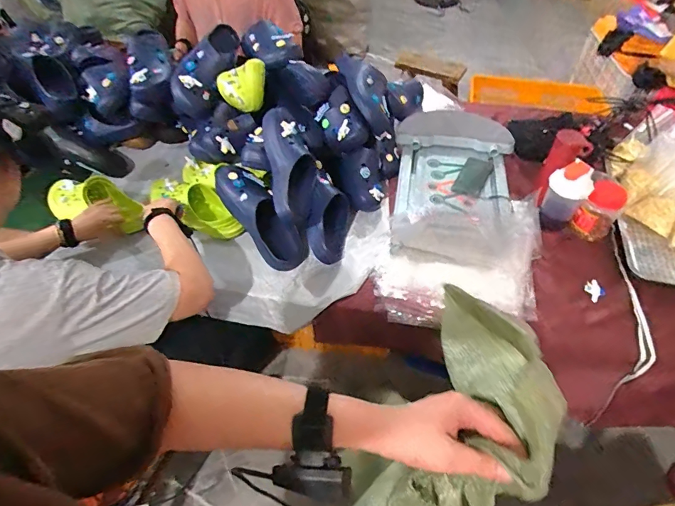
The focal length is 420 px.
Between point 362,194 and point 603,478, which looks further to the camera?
point 603,478

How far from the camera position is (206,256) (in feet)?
3.58

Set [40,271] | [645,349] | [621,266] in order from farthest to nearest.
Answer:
[621,266] → [645,349] → [40,271]

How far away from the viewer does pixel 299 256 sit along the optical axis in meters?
1.06

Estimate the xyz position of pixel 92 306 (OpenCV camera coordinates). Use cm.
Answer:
(-39.1, 8.6, 68.4)

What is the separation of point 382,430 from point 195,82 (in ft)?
3.57

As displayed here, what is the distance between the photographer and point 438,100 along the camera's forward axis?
5.095 ft

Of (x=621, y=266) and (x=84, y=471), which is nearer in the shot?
(x=84, y=471)

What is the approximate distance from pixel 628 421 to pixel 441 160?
853 millimetres

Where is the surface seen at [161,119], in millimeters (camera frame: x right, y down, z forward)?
(-526, -404, 1278)

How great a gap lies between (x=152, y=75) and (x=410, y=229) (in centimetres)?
82.0

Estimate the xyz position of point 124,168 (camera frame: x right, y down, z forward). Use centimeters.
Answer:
(-68.1, -27.1, 136.6)

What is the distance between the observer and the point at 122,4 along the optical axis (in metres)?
2.31

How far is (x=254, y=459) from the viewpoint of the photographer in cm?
140.6

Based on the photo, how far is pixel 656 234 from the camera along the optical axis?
1.18m

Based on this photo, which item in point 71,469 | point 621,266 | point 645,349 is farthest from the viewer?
point 621,266

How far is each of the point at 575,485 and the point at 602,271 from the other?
0.86 m

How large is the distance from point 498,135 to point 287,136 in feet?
2.13

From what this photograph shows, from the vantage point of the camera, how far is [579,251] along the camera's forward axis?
3.538 ft

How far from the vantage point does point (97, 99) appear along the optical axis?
1.23m

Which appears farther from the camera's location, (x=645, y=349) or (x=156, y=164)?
(x=156, y=164)

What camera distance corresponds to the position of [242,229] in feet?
3.62

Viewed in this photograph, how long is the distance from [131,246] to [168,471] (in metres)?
0.71
